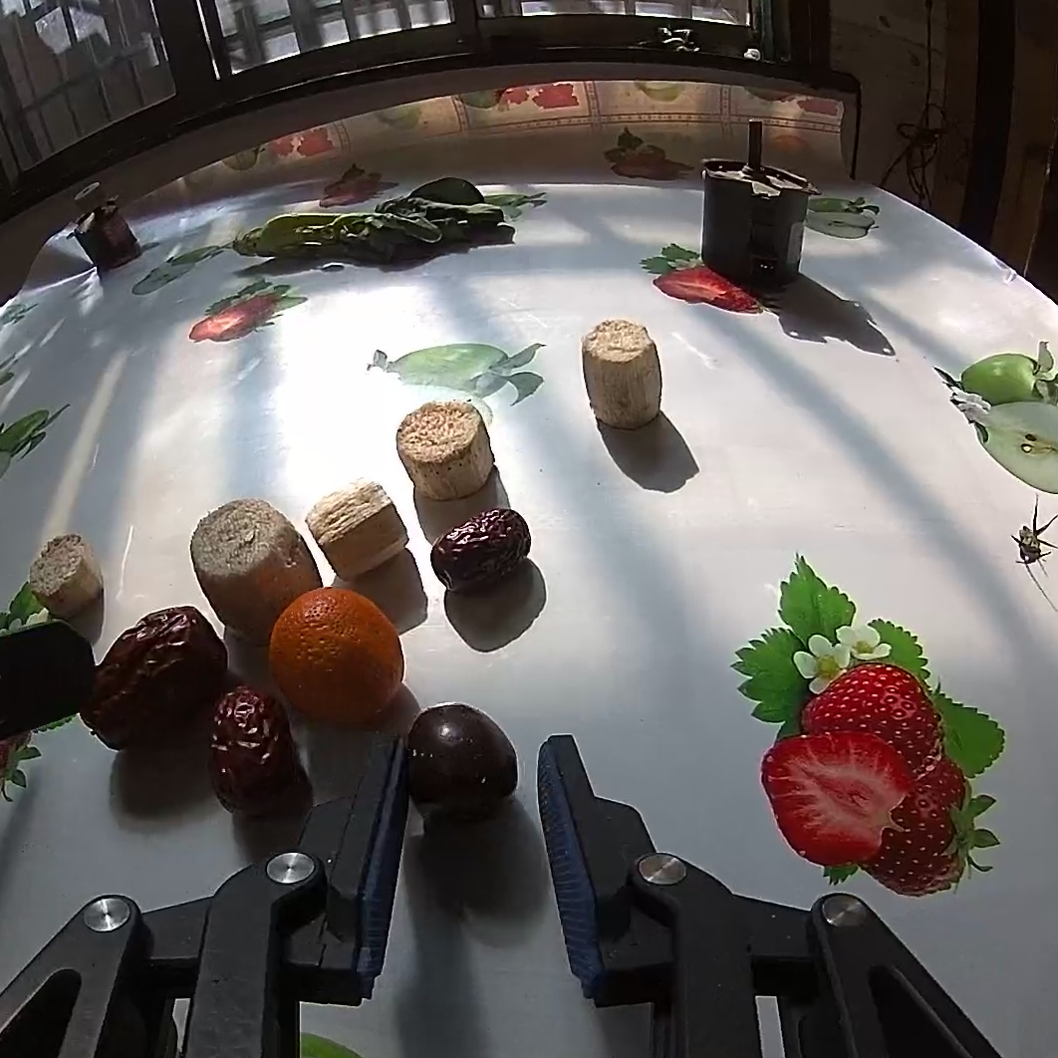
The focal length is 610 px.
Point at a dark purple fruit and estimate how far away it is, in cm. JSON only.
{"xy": [462, 762], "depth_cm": 11.0}
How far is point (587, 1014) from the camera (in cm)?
9.6
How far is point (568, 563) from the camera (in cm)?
16.6
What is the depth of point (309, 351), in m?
0.27
